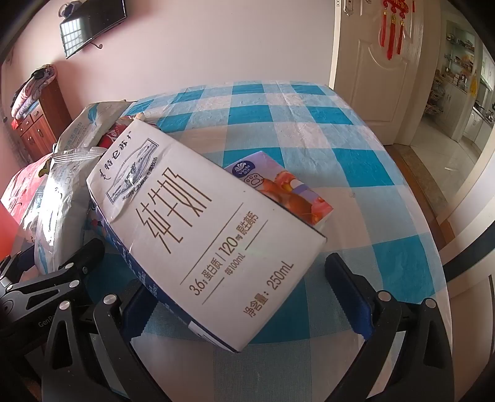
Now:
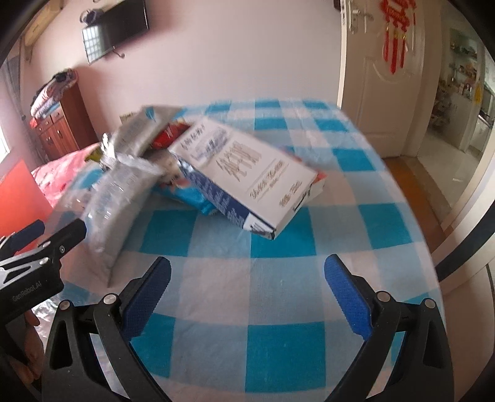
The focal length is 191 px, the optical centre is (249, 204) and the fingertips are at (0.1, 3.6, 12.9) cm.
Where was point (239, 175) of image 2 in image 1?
[170, 242]
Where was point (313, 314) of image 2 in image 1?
out of view
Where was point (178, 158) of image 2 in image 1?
[91, 195]
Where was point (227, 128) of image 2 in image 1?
[162, 140]
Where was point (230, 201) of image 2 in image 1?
[159, 293]
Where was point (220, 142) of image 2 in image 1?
[145, 170]
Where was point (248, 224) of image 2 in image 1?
[194, 330]
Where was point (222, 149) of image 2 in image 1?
[146, 184]
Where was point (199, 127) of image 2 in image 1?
[125, 139]
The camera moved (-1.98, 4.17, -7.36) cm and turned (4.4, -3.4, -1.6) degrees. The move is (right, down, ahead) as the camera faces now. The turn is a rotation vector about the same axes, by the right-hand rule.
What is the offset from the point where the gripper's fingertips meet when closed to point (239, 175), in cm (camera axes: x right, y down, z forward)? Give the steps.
In image 1: (170, 242)
Lens distortion: small
Without the rotation = (170, 242) rotated by (-4.4, 3.4, 1.6) degrees = (180, 254)
Parallax in y = 254 - 175 = 79 px
Pixels from centre = 254 - 204 = 50 px
Depth = (focal length * move down - pixels from centre * move ahead) / parallax = (191 * 4.17 - 50 * (-7.36)) / 79 = (796.47 - (-368)) / 79 = 1164.47 / 79 = 14.7 cm
Right of the camera = (x - centre x) * depth / focal length = (239 - 249) * 14.7 / 191 = -0.8 cm
Down from the camera = (y - centre y) * depth / focal length = (175 - 204) * 14.7 / 191 = -2.2 cm
From the fingertips = (right, down, depth) - fingertips = (-0.8, -2.2, 14.7) - (0.1, 3.6, 12.9) = (-0.9, -5.8, 1.8) cm
Between the fingers? no
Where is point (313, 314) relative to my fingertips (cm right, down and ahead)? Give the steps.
In image 1: out of view, so can't triangulate
Depth ~ 11.9 cm
Right of the camera ~ 4.7 cm
Down from the camera ~ 8.1 cm
From the fingertips = (right, down, depth) - fingertips = (4.7, 8.1, 11.9) - (0.1, 3.6, 12.9) = (4.6, 4.5, -1.0) cm
Between the fingers? no
